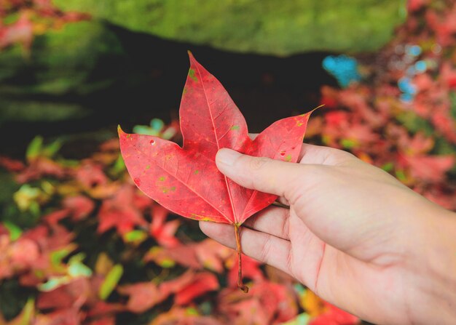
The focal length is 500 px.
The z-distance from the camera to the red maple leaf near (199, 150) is 36 cm.
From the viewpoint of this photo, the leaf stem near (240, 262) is 34 cm away.
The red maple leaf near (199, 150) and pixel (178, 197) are 4 cm apart.
